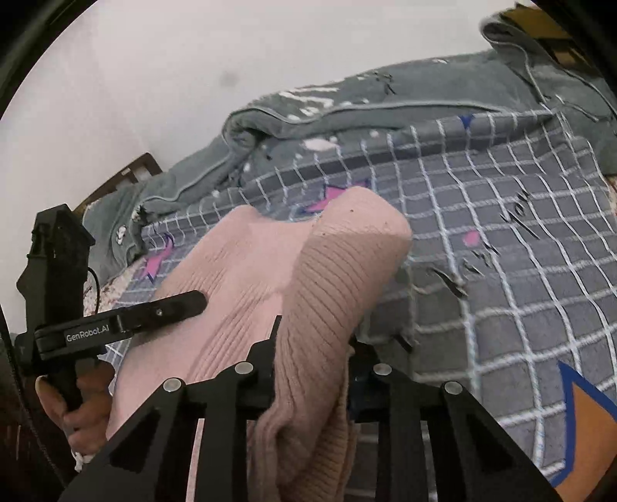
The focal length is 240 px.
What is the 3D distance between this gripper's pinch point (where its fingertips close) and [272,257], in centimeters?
8.5

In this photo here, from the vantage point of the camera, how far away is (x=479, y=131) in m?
0.246

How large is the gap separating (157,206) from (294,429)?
0.675 metres

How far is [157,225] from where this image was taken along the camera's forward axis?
1.750 feet

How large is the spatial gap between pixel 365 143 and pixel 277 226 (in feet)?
0.728

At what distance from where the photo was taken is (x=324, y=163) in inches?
14.93

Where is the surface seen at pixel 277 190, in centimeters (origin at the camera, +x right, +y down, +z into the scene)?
(-6.9, -14.1, 44.4)

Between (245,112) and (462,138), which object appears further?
(245,112)

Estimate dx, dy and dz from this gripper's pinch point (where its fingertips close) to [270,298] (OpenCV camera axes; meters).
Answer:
(-0.030, -0.013, 0.025)

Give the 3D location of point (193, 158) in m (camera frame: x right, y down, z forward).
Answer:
(-0.369, -0.322, 0.614)

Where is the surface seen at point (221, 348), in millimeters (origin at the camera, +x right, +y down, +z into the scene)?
(-55, 52, 131)

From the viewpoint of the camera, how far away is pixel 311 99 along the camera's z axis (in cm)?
46.2

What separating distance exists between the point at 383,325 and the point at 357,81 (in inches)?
20.29

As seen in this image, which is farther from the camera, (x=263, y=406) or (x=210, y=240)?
(x=210, y=240)

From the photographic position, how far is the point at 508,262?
0.157 m

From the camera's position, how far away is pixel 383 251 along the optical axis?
0.107m

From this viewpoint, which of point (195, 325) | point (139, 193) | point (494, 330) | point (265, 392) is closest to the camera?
point (265, 392)

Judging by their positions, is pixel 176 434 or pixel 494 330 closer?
pixel 176 434

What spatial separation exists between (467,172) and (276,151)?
347 millimetres

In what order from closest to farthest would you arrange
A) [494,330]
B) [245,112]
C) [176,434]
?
[176,434] → [494,330] → [245,112]

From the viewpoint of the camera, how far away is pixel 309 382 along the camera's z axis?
70 millimetres

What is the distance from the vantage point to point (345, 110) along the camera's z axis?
363mm

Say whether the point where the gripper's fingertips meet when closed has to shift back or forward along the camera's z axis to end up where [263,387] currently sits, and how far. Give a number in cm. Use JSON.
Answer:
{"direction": "back", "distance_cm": 5.9}

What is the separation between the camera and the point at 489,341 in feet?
0.388

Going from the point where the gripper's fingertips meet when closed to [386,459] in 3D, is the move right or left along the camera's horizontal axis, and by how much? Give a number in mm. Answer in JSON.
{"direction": "right", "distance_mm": 17}

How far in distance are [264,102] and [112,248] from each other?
728 millimetres

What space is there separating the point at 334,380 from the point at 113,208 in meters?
1.008
